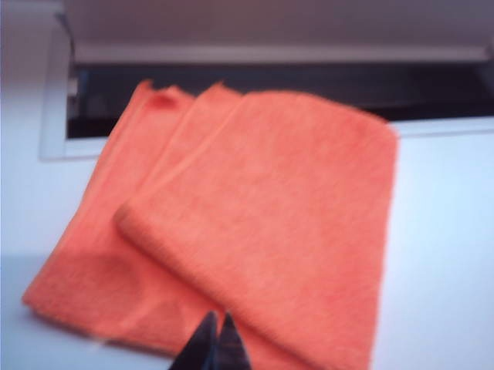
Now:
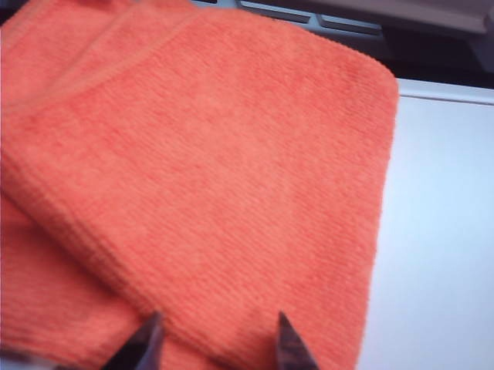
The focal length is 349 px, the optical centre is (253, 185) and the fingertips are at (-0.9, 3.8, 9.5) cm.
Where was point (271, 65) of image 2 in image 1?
[296, 134]
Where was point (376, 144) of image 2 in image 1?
[381, 187]
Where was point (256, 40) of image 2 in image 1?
[284, 116]
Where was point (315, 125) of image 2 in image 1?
[333, 176]
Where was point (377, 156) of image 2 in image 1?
[383, 197]
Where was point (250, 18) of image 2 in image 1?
[278, 98]
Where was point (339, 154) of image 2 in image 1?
[353, 197]
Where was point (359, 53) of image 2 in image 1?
[365, 113]
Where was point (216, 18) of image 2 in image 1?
[253, 104]
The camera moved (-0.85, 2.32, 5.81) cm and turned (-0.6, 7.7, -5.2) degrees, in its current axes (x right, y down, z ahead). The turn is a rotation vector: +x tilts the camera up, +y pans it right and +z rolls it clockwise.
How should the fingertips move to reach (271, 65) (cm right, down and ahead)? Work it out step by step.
Match in image 1: (296, 134)
Lens distortion: small
With the camera's turn undone = (296, 134) rotated by (0.6, -7.7, 5.2) degrees = (254, 133)
Disparity in y = 133 - 65 = 68 px
Pixels from centre = 133 - 185 = -52 px
Depth = (focal length * move down - pixels from centre * move ahead) / disparity = (349 * 2.32 - (-52) * 5.81) / 68 = (809.68 - (-302.12)) / 68 = 1111.8 / 68 = 16.3 cm
Right of the camera = (x - centre x) * depth / focal length = (271 - 253) * 16.3 / 349 = 0.8 cm
Down from the camera = (y - centre y) * depth / focal length = (65 - 185) * 16.3 / 349 = -5.6 cm
Offset = (right, down, depth) - fingertips = (0.8, -5.6, 16.3) - (-0.9, 3.8, 9.5) = (1.7, -9.4, 6.8) cm
Is that point where the fingertips would close? no
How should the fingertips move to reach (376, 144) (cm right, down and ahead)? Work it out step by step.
Match in image 1: (381, 187)
Lens distortion: small
With the camera's turn undone = (381, 187) rotated by (0.6, -7.7, 5.2) degrees = (330, 192)
Disparity in y = 192 - 144 = 48 px
Pixels from centre = 192 - 185 = 7 px
Depth = (focal length * move down - pixels from centre * move ahead) / disparity = (349 * 2.32 - 7 * 5.81) / 48 = (809.68 - 40.67) / 48 = 769.01 / 48 = 16.0 cm
Right of the camera = (x - centre x) * depth / focal length = (376 - 253) * 16.0 / 349 = 5.6 cm
Down from the camera = (y - centre y) * depth / focal length = (144 - 185) * 16.0 / 349 = -1.9 cm
Offset = (right, down, depth) - fingertips = (5.6, -1.9, 16.0) - (-0.9, 3.8, 9.5) = (6.5, -5.7, 6.5) cm
Is that point where the fingertips would close? no
